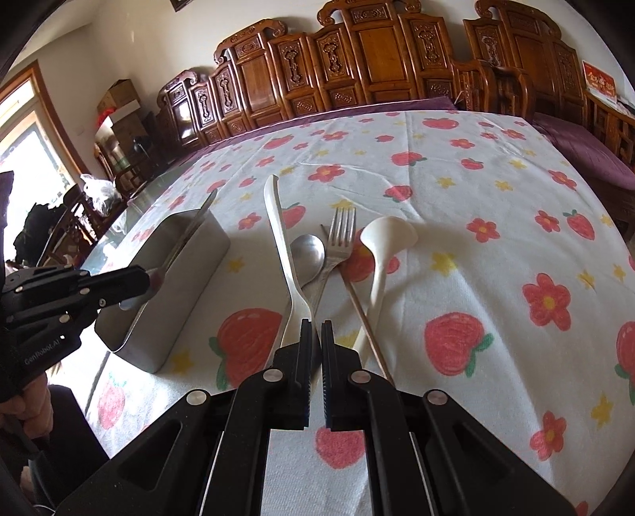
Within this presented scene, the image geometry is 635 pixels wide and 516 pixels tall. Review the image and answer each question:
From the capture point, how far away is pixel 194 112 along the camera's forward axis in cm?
132.2

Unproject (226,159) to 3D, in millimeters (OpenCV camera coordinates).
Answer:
(-252, -304, 604)

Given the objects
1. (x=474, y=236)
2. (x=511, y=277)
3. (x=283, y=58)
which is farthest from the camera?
(x=283, y=58)

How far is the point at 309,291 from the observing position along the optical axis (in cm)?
21.8

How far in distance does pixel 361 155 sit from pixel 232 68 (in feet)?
4.479

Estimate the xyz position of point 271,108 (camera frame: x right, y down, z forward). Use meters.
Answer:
(-0.257, -0.913, 1.174)

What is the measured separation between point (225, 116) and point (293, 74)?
0.550 meters

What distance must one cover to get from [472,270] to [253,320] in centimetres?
20.1

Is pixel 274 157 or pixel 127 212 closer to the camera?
pixel 274 157

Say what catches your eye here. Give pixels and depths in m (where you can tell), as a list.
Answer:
- brown chopstick [363,318]: 0.182 m
- long white spoon [280,238]
- strawberry-print tablecloth [496,278]: 0.166 m
- white ladle [381,254]: 0.198 m

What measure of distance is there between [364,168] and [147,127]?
7.141ft

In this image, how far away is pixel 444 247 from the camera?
0.203 m

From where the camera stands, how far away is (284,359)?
0.091 meters

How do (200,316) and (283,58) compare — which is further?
(283,58)

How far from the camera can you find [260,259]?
0.885 ft

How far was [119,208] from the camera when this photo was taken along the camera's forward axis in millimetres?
1408

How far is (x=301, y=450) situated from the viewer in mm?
132

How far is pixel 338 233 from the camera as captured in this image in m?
0.249
